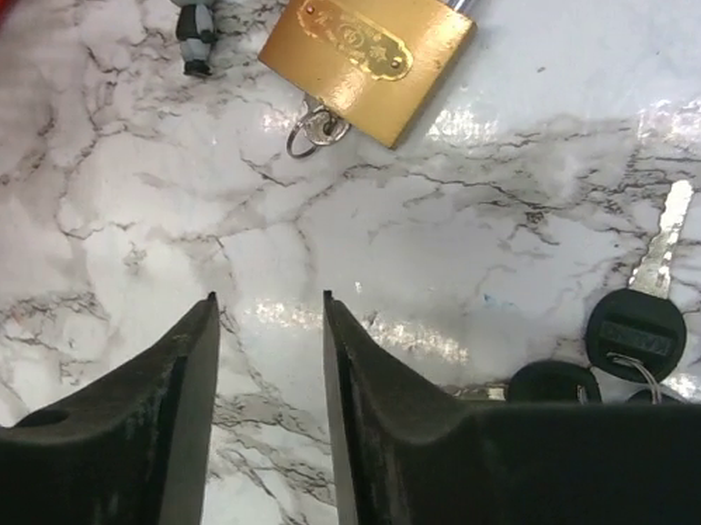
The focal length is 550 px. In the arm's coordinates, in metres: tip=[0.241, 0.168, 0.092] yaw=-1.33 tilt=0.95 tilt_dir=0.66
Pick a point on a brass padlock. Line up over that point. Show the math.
Brass padlock: at (363, 40)
Spot straight below the gripper: (377, 281)
Gap right in the image ~ 0.003 m
Gap up in the image ~ 0.088 m
Image right, in the arm's axes = (cos(yaw), sin(yaw)) = (cos(-1.33), sin(-1.33)) = (0.238, -0.971)
Image up, in the arm's axes = (-sin(yaw), cos(yaw)) = (0.971, 0.238)
Move = gap right * image right + gap up * image up = 0.003 * (0.238, -0.971) + 0.088 * (0.971, 0.238) = (0.086, 0.018) m
Target = tip + move = (0.241, 0.168) + (0.086, 0.018) = (0.327, 0.186) m
Length of the move = sqrt(0.086**2 + 0.018**2) = 0.088 m
Lined up to begin with (within 0.02 m)? 0.088 >= 0.02, so no
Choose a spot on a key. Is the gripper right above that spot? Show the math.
Key: at (637, 326)
Spot straight below the gripper: (377, 281)
Gap right in the image ~ 0.087 m
Gap up in the image ~ -0.010 m
Image right, in the arm's axes = (cos(yaw), sin(yaw)) = (cos(-1.33), sin(-1.33)) = (0.238, -0.971)
Image up, in the arm's axes = (-sin(yaw), cos(yaw)) = (0.971, 0.238)
Move = gap right * image right + gap up * image up = 0.087 * (0.238, -0.971) + (-0.010) * (0.971, 0.238) = (0.011, -0.087) m
Target = tip + move = (0.241, 0.168) + (0.011, -0.087) = (0.252, 0.081) m
Length of the move = sqrt(0.011**2 + (-0.087)**2) = 0.088 m
Lined up (within 0.02 m)? 0.088 >= 0.02, so no
